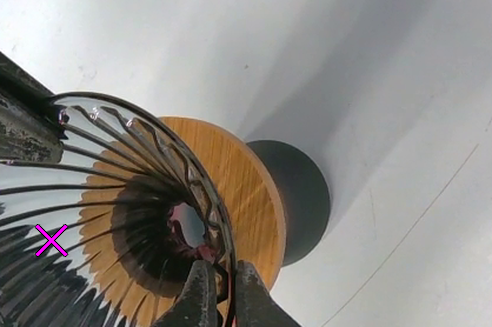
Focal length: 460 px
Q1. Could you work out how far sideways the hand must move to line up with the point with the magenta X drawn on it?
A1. 73 mm to the left

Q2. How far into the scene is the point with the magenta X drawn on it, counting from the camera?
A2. 188 mm

